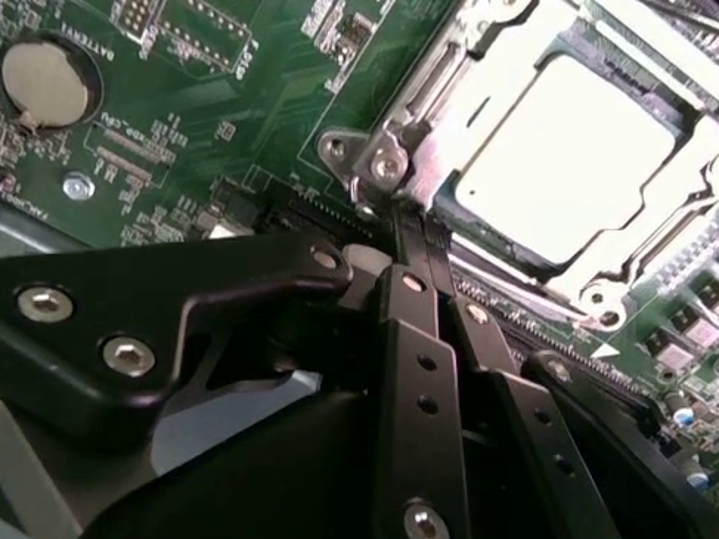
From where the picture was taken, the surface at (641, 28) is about 0.129 meters away.
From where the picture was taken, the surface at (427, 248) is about 0.140 meters away.
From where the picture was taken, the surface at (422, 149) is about 0.140 meters away.
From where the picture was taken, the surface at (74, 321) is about 0.072 meters away.
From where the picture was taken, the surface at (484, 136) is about 0.138 meters away.
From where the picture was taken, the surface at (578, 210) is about 0.146 meters away.
